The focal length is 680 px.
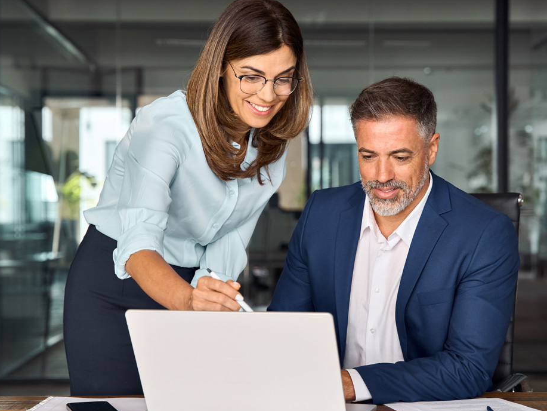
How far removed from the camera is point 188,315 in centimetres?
102

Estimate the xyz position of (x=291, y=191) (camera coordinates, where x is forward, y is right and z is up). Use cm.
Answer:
(475, 13, 10)

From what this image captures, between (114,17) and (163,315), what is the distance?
402 cm

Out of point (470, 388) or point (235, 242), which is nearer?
point (470, 388)

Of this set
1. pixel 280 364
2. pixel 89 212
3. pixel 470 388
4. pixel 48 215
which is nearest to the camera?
pixel 280 364

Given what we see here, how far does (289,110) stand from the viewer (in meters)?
1.71

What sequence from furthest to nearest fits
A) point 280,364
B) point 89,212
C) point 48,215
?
point 48,215 → point 89,212 → point 280,364

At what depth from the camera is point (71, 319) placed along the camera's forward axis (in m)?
1.71

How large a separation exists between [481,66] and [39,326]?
11.7 ft

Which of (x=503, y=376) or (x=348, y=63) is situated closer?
(x=503, y=376)

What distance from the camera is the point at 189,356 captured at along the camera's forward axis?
3.49 ft

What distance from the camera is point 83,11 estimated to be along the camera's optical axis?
4647 mm

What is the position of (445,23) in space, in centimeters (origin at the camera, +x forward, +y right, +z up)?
(472, 120, 127)

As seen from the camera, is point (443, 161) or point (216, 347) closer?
point (216, 347)

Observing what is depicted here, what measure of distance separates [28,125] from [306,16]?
6.71 ft

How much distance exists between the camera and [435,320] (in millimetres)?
1676

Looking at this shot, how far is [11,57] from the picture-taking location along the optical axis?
4.61 metres

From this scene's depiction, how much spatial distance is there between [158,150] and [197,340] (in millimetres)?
596

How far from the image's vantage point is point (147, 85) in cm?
474

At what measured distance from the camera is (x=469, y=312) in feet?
5.20

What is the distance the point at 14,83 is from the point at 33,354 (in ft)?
6.03

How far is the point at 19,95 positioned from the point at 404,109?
11.6ft

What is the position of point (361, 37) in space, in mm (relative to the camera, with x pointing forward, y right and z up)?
(4734, 614, 1172)
